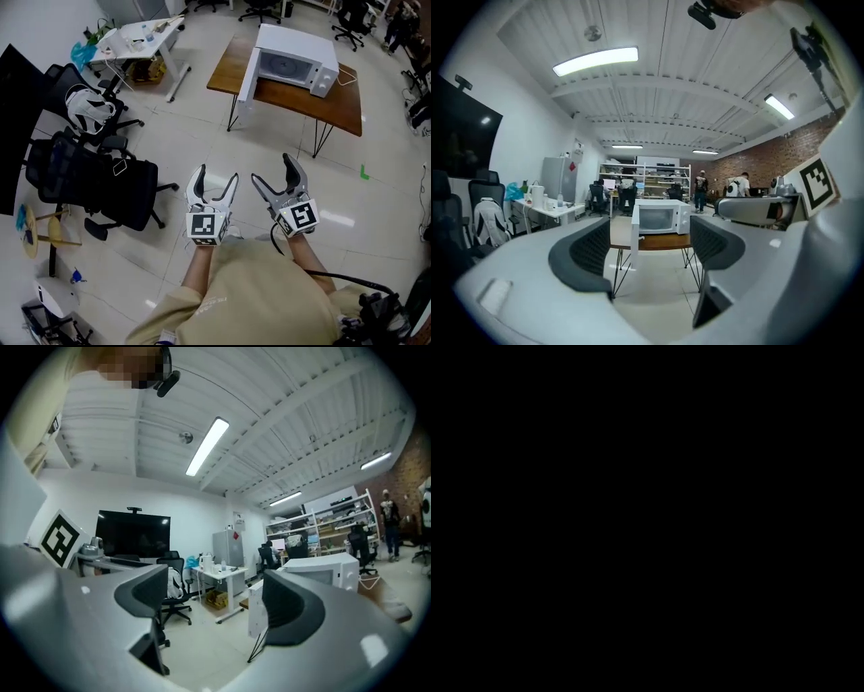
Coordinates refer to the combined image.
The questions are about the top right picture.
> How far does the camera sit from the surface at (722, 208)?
Approximately 0.176 metres.
